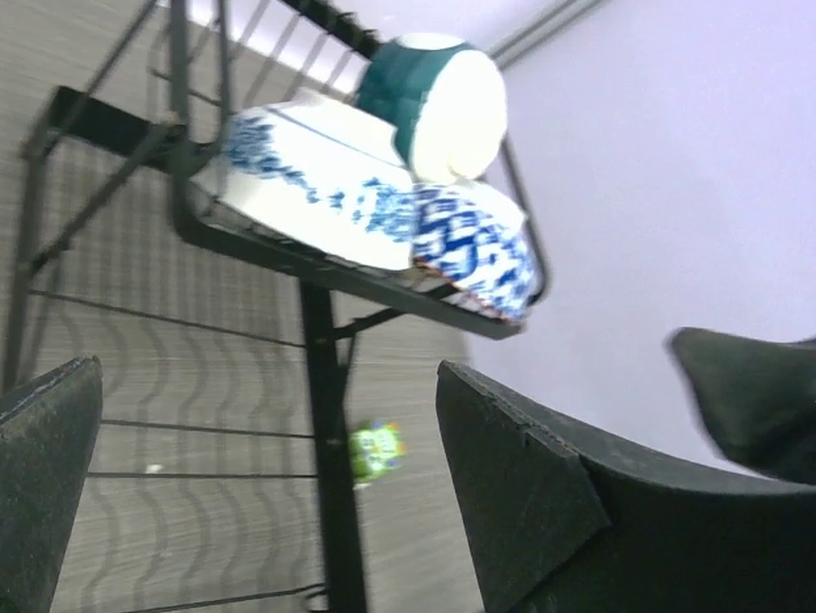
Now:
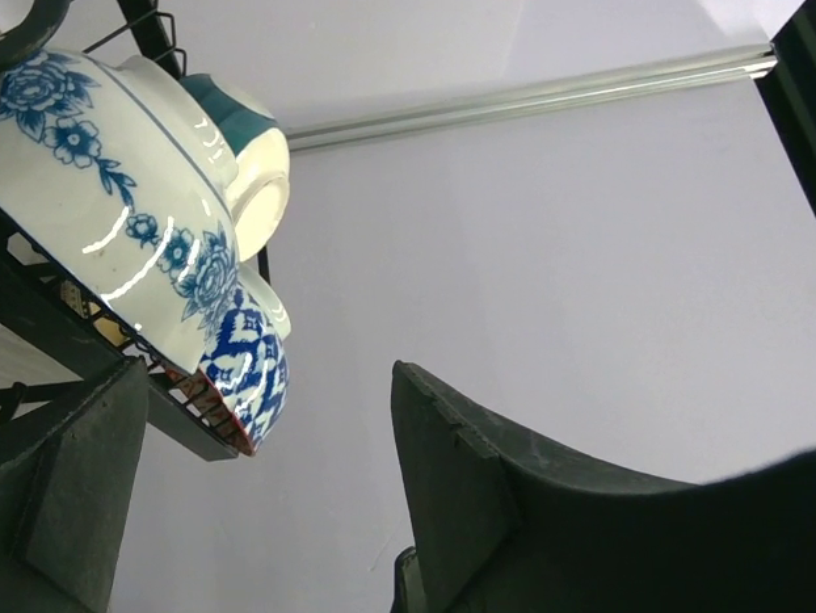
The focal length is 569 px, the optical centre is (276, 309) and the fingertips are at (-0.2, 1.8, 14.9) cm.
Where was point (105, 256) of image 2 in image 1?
[301, 219]
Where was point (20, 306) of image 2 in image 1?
[280, 259]
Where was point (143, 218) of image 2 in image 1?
[314, 190]
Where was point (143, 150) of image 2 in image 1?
[305, 151]
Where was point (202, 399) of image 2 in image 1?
[449, 289]
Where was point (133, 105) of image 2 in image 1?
[296, 127]
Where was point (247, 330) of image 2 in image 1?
[465, 227]
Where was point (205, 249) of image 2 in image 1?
[361, 191]
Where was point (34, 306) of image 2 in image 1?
[288, 257]
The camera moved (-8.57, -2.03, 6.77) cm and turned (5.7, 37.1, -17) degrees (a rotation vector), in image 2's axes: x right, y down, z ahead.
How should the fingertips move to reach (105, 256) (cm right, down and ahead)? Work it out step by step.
Match in image 1: (301, 219)
Lens distortion: small
Corrected for the turn = (301, 219) rotated by (-5.7, -37.1, 17) degrees = (-83, 216)
Parallax in x = -83 - 105 = -188 px
Pixels from centre = -83 - 276 = -359 px
Depth = (focal length * move right - pixels from centre * move ahead) / parallax = (569 * (-8.57) - (-359) * 6.77) / (-188) = (-4876.33 - (-2430.43)) / (-188) = -2445.9 / (-188) = 13.0 cm
Right of the camera = (x - centre x) * depth / focal length = (105 - 276) * 13.0 / 569 = -3.9 cm
Down from the camera = (y - centre y) * depth / focal length = (256 - 309) * 13.0 / 569 = -1.2 cm
From the fingertips = (right, down, depth) - fingertips = (-3.9, -1.2, 13.0) - (-0.2, 1.8, 14.9) = (-3.7, -3.0, -1.9) cm
If I closed now, would that point be between the fingertips? no
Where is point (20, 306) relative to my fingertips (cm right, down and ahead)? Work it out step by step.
Match in image 1: (280, 259)
Lens distortion: small
Corrected for the turn = (280, 259) rotated by (-5.7, -37.1, 17) degrees = (-130, 251)
Parallax in x = -130 - 20 = -150 px
Pixels from centre = -130 - 276 = -406 px
Depth = (focal length * move right - pixels from centre * move ahead) / parallax = (569 * (-8.57) - (-406) * 6.77) / (-150) = (-4876.33 - (-2748.62)) / (-150) = -2127.71 / (-150) = 14.2 cm
Right of the camera = (x - centre x) * depth / focal length = (20 - 276) * 14.2 / 569 = -6.4 cm
Down from the camera = (y - centre y) * depth / focal length = (306 - 309) * 14.2 / 569 = -0.1 cm
From the fingertips = (right, down, depth) - fingertips = (-6.4, -0.1, 14.2) - (-0.2, 1.8, 14.9) = (-6.2, -1.9, -0.7) cm
If I closed now, would that point be between the fingertips? no
